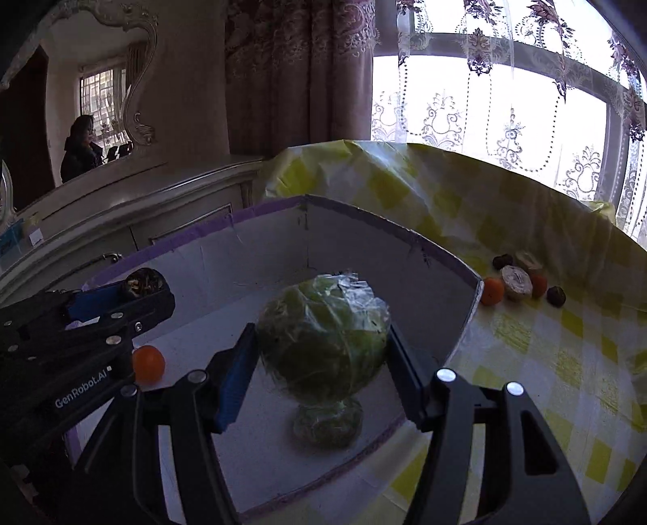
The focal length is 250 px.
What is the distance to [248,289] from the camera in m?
0.33

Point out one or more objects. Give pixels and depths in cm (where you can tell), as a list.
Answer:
- dark fruit (143, 279): 12.9 cm
- small orange fruit (149, 362): 20.1 cm
- yellow checked cloth (546, 343)
- box (444, 274): 20.9 cm

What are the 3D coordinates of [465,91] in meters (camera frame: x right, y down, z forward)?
(0.328, -0.404, 0.397)

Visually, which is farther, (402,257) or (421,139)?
(421,139)

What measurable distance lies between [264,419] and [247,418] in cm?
1.7

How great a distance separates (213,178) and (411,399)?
0.54 metres

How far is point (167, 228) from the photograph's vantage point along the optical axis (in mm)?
449

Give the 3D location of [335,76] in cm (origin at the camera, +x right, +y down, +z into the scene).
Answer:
(2.7, -38.9, 40.2)

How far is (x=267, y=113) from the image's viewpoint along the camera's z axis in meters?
0.60

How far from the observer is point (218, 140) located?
0.82 meters

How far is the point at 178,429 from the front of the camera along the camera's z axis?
0.153 feet

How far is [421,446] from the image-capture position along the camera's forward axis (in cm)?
16.6

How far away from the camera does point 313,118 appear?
0.49 m

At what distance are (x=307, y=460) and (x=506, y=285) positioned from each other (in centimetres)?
35.2

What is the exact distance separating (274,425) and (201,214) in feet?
1.54

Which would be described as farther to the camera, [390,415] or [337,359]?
[390,415]

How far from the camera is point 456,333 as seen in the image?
207 millimetres

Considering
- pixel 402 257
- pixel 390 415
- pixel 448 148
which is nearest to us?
pixel 390 415
